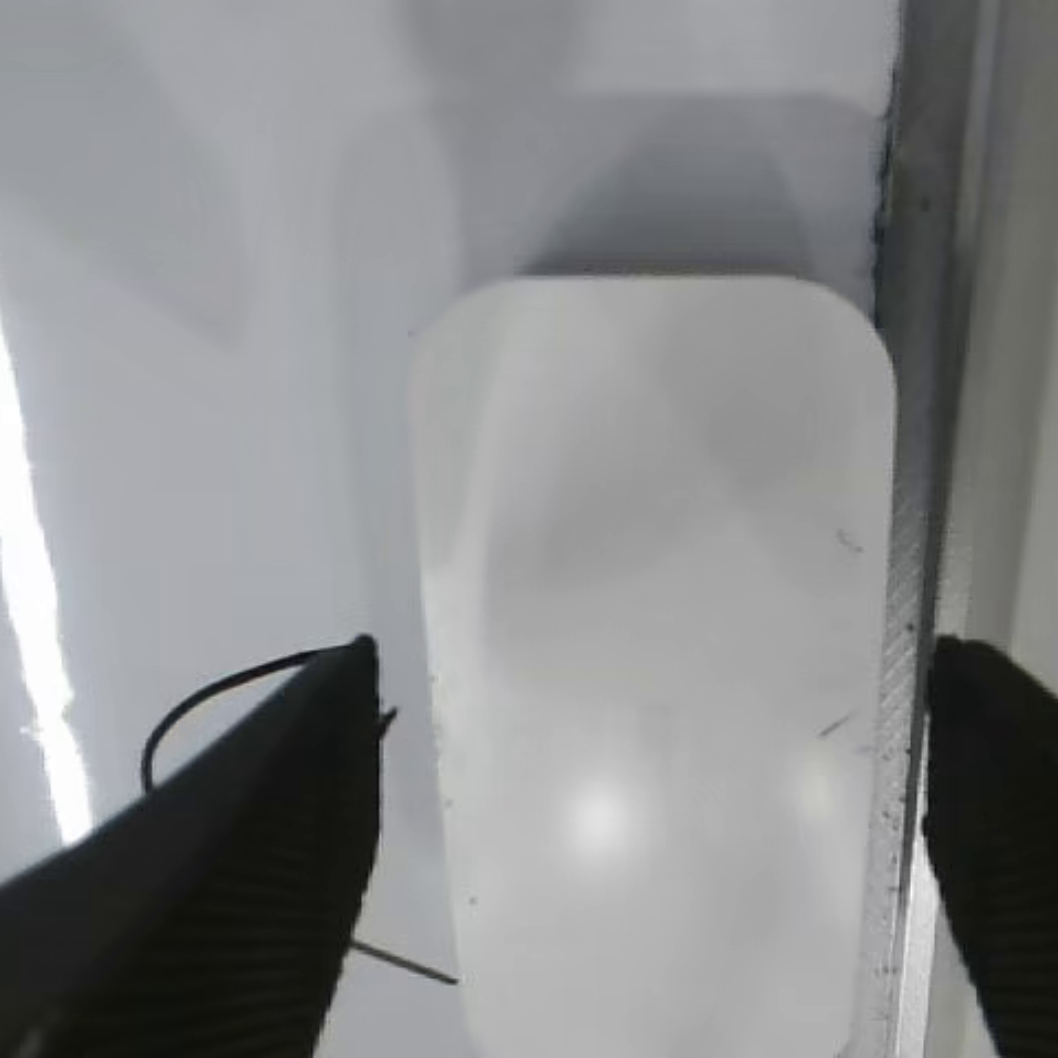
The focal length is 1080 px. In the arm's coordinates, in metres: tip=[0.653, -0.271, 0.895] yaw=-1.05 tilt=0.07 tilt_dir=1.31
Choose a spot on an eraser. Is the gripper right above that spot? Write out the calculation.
Eraser: pixel (655, 730)
Spot straight below the gripper: (654, 611)
Offset right in the image ≈ 0.001 m
Offset up in the image ≈ -0.019 m
Image right, in the arm's axes = (cos(yaw), sin(yaw)) = (cos(-1.05), sin(-1.05)) = (0.498, -0.867)
Image up, in the arm's axes = (-sin(yaw), cos(yaw)) = (0.867, 0.498)
Move = offset right · image right + offset up · image up = 0.001 · (0.498, -0.867) + (-0.019) · (0.867, 0.498) = (-0.016, -0.010) m
Goal = tip + move = (0.653, -0.271) + (-0.016, -0.010) = (0.637, -0.281) m
Length of the move = √((-0.016)² + (-0.010)²) = 0.019 m
Lined up (within 0.02 m)? 0.019 < 0.02, so yes
